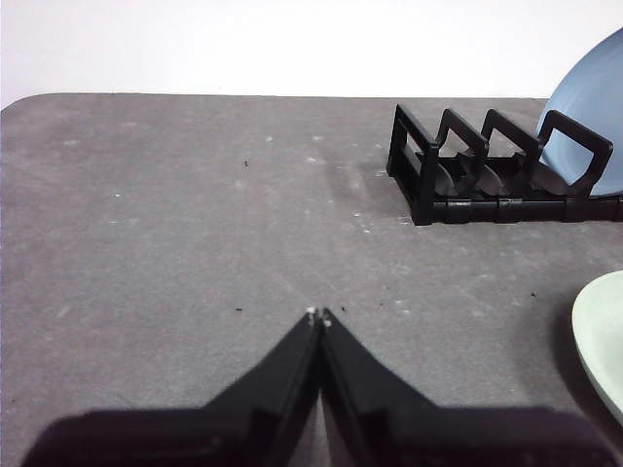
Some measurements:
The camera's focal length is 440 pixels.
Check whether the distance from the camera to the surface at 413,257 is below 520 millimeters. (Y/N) Y
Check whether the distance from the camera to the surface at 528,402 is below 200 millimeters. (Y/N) N
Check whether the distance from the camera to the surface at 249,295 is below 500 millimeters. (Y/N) Y
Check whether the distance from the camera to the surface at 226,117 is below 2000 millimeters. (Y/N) Y
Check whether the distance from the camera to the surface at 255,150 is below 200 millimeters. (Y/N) N
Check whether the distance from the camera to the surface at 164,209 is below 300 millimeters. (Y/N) N
